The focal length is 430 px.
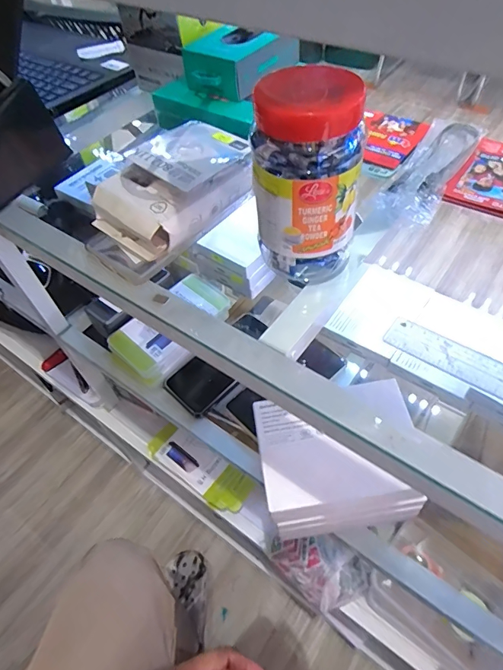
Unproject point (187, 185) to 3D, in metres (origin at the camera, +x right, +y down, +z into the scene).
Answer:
(-0.054, -0.128, 0.364)

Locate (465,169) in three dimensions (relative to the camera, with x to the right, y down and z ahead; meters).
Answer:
(0.208, -0.161, 0.406)

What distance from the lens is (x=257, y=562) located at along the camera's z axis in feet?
3.108

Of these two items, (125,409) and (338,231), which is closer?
(338,231)

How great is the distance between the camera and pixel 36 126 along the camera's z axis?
0.528 meters

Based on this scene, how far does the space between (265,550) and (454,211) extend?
138.8 centimetres

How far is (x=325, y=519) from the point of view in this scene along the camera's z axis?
41.5 cm

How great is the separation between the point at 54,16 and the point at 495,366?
0.648 meters

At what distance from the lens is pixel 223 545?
38.37 inches

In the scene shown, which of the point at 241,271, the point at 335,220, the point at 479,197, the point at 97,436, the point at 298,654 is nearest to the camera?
the point at 335,220

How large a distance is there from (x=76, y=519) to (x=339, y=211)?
99.3 centimetres

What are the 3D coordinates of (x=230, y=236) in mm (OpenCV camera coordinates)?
(-34, -157, 679)

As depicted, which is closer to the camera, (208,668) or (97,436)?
(208,668)

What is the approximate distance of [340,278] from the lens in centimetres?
35.5

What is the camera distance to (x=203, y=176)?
36.9 cm

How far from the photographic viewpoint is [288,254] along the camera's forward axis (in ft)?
1.056

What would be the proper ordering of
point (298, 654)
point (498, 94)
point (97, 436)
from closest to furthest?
1. point (298, 654)
2. point (97, 436)
3. point (498, 94)

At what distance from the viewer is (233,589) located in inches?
35.98

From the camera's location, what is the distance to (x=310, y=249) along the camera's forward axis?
12.37 inches

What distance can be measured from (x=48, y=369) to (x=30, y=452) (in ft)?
1.078

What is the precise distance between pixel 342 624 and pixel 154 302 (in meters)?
0.749

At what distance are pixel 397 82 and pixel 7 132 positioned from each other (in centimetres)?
217.2

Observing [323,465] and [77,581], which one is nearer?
[323,465]
